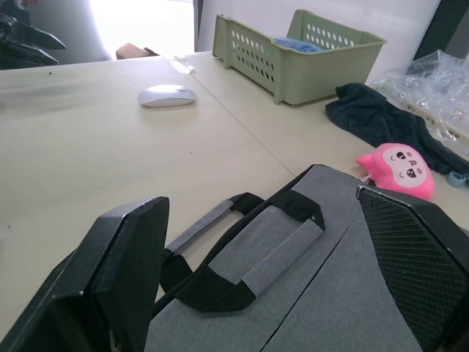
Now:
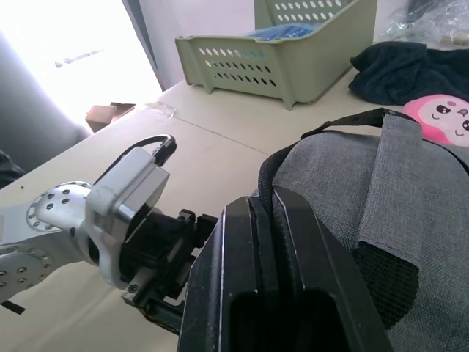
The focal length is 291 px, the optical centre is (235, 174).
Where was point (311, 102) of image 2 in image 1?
[294, 105]
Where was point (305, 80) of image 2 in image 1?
[294, 86]
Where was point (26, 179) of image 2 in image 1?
[54, 69]
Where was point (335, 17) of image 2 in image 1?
[337, 50]
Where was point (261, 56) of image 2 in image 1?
[271, 55]
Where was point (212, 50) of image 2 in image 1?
[240, 36]
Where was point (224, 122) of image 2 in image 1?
[224, 93]
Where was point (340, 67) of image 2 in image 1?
[327, 90]
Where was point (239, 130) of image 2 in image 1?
[232, 102]
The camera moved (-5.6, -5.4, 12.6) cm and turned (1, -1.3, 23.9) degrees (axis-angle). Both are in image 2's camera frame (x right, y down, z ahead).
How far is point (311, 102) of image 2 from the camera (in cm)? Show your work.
Match in image 1: (294, 105)
Lens distortion: small
Without the rotation = (294, 105) rotated by (-1, 1.3, -23.9) degrees = (268, 91)
Parallax in x = 268 − 311 = -43 px
Pixels from centre = 268 − 235 = 33 px
Depth = (focal length × move right − pixels from centre × move ahead) / parallax = (291 × (-5.6) − 33 × 12.6) / (-43) = (-1629.6 − 415.8) / (-43) = -2045.4 / (-43) = 47.6 cm
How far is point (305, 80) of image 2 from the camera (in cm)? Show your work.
Match in image 1: (294, 86)
Lens distortion: small
Without the rotation = (294, 86) rotated by (-1, 1.3, -23.9) degrees = (261, 73)
Parallax in x = 261 − 305 = -44 px
Pixels from centre = 261 − 235 = 26 px
Depth = (focal length × move right − pixels from centre × move ahead) / parallax = (291 × (-5.6) − 26 × 12.6) / (-44) = (-1629.6 − 327.6) / (-44) = -1957.2 / (-44) = 44.5 cm
